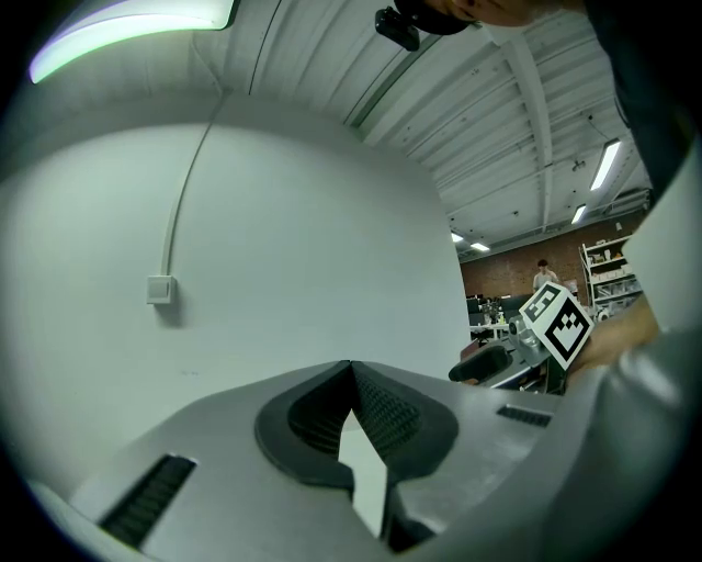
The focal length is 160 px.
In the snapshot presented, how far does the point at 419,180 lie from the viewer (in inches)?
56.26

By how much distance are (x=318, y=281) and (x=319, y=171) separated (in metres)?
0.60

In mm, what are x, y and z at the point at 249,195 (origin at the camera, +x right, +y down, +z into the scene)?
(-417, -350, 575)

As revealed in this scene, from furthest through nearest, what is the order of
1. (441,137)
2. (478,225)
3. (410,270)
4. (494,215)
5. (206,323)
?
(478,225), (494,215), (441,137), (410,270), (206,323)

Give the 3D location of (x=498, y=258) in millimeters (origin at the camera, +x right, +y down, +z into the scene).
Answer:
(5194, -801, 4699)

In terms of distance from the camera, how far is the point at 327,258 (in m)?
0.72

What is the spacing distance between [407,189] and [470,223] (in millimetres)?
2995

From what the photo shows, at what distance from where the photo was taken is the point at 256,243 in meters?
0.56

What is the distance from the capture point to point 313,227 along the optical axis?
2.321 ft

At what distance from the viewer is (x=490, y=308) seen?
283.2 centimetres

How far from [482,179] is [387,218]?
202.8cm

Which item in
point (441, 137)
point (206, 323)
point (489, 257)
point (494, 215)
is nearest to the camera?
point (206, 323)

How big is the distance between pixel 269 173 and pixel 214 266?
1.569 feet

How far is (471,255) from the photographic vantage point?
525.4 centimetres

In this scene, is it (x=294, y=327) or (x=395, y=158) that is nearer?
(x=294, y=327)

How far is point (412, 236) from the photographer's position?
3.661 ft

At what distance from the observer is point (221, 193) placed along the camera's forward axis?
20.12 inches

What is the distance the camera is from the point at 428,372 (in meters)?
0.94

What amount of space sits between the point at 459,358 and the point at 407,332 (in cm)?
76.5

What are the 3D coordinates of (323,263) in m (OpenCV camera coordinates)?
(-0.121, -0.074, 0.700)

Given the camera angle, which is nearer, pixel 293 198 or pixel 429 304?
pixel 293 198

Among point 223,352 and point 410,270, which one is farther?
point 410,270

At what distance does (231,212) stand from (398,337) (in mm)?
968
